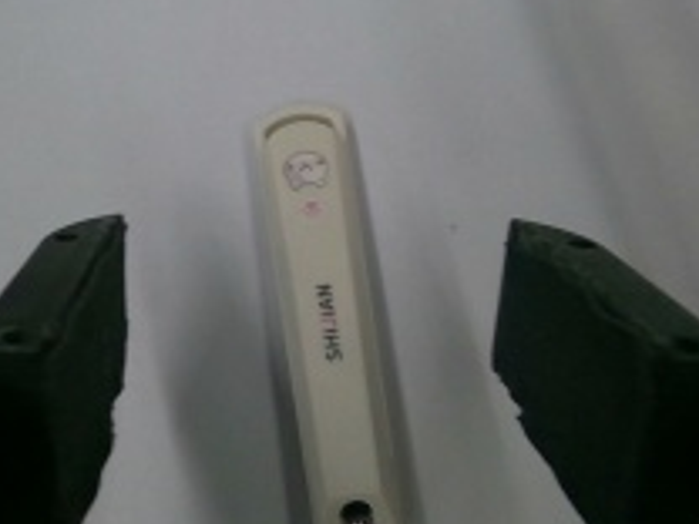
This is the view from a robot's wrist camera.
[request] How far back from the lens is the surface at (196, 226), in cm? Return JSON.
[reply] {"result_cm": 12.2}
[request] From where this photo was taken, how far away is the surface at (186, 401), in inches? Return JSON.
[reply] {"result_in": 4.7}
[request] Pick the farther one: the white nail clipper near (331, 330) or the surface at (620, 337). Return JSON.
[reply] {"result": "white nail clipper near (331, 330)"}
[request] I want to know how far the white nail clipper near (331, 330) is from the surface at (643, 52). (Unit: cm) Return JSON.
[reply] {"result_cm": 7.2}
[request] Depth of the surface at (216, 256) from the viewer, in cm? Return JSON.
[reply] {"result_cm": 12.2}
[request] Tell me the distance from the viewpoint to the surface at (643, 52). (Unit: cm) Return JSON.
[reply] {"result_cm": 13.1}
